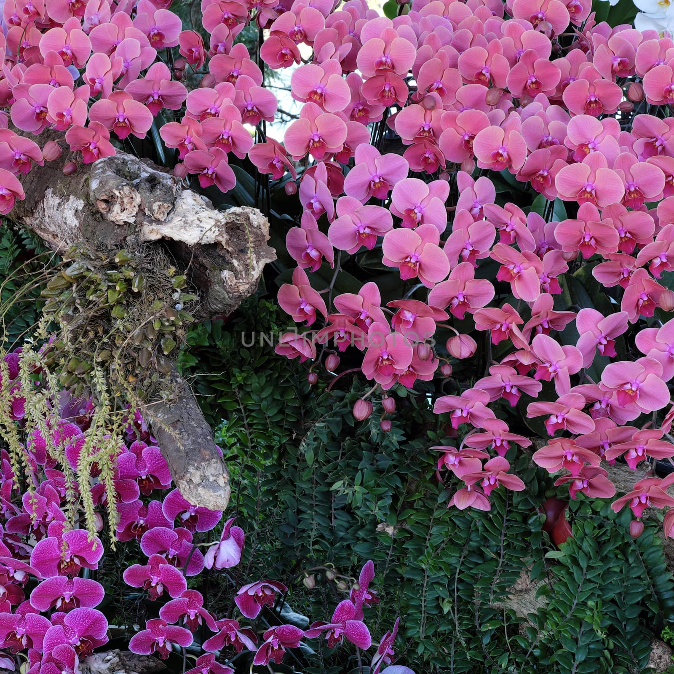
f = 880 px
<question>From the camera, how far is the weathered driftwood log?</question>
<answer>~102.1 cm</answer>
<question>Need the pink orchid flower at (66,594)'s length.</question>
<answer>~9.6 cm</answer>
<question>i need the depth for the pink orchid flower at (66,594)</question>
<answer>~114.1 cm</answer>
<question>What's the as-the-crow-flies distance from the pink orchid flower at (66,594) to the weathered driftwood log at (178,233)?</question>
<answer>~49.9 cm</answer>
